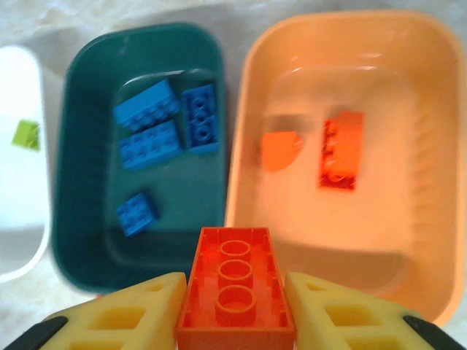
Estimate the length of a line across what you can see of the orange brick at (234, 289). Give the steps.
Physical span ≈ 2.8 cm
Opposite edges: (188, 289), (282, 289)
Span in the image = 282 - 188 = 94 px
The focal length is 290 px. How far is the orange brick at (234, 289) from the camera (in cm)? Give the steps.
Depth = focal length · physical span / span in the image = 290 · 2.8 / 94 = 8.6 cm
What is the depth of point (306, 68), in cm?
28.7
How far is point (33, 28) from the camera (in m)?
0.39
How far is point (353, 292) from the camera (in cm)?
7.5
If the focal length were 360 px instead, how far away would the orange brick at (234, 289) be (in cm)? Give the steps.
Depth = focal length · physical span / span in the image = 360 · 2.8 / 94 = 10.7 cm
